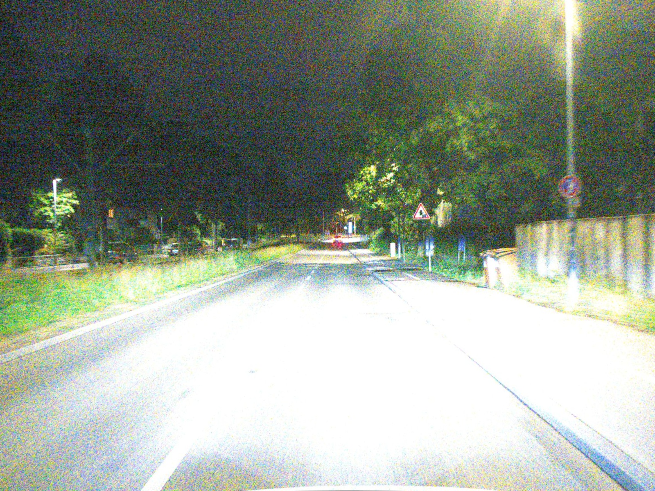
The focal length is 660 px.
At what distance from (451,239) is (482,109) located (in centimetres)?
2307

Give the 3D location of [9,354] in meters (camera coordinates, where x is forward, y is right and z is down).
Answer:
(8.56, -4.05, 1.32)

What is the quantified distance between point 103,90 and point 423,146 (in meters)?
25.6

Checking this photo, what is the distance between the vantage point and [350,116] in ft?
152

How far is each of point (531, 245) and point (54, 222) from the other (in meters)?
42.9

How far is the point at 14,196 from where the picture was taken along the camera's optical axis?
53.3 metres

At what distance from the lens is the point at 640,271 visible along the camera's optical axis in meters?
11.6

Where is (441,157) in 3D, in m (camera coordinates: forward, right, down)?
(25.23, 4.40, -3.23)

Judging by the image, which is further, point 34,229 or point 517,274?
point 34,229

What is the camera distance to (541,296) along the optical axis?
14.9m

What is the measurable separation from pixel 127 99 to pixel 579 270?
115ft

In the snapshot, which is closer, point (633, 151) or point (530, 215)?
point (633, 151)

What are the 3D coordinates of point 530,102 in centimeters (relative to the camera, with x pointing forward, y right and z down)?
(2397, 743, -498)

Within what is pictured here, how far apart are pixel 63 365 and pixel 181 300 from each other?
9483 millimetres

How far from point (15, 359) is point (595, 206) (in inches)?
815

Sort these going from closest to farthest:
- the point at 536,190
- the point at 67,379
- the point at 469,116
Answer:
1. the point at 67,379
2. the point at 469,116
3. the point at 536,190

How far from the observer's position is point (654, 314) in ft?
33.3

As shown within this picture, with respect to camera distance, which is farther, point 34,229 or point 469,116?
point 34,229

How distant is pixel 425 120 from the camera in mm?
27431

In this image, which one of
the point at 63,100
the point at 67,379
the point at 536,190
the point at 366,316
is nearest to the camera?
the point at 67,379

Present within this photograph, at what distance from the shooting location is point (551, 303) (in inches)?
564

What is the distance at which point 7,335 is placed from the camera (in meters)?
9.91

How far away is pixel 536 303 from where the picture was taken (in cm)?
1464
